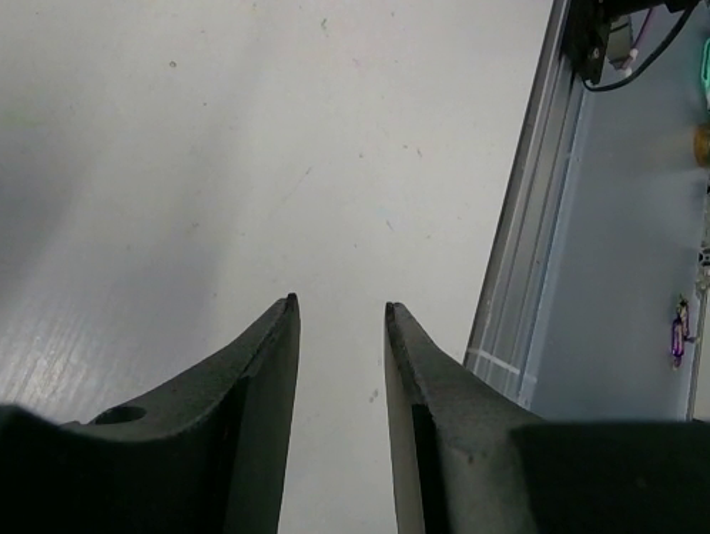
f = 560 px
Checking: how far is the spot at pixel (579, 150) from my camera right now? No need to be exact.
around 549 mm

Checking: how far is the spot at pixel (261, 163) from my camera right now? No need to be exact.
around 294 mm

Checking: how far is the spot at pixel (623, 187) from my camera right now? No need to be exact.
around 629 mm

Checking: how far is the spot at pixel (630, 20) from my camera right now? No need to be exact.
around 624 mm

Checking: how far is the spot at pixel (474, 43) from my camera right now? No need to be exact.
around 426 mm

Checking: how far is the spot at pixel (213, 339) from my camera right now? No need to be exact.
around 278 mm

